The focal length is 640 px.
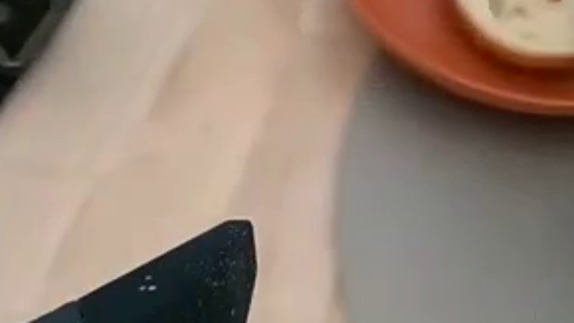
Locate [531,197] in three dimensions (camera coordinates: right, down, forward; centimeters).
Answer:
(10.1, 1.5, 25.4)

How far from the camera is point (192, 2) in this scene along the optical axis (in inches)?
12.67

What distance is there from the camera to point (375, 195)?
258 millimetres

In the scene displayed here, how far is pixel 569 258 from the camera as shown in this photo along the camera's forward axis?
0.24 meters

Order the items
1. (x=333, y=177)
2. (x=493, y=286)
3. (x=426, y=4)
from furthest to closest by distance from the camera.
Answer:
1. (x=426, y=4)
2. (x=333, y=177)
3. (x=493, y=286)

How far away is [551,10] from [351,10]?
9.7 cm

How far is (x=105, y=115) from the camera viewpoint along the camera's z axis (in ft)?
0.93

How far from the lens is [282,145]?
0.27m

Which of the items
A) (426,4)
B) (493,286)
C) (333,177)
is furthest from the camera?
(426,4)

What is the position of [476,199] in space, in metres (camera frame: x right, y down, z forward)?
(0.077, 0.016, 0.254)

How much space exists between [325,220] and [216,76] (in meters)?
0.09

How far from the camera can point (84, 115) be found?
0.936ft

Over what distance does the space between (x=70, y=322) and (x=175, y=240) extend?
0.18 m

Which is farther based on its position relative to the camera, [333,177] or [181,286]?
[333,177]

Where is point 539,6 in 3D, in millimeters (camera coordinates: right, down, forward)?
(117, -72, 280)

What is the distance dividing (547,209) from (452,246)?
0.04 m

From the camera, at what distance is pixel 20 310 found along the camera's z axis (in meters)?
0.24

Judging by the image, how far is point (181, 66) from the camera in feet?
0.98

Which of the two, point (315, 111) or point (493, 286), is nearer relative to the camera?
point (493, 286)

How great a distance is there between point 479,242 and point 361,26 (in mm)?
124

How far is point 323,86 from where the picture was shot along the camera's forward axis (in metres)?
0.29

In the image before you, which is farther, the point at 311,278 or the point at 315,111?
the point at 315,111

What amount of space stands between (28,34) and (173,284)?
0.23 metres
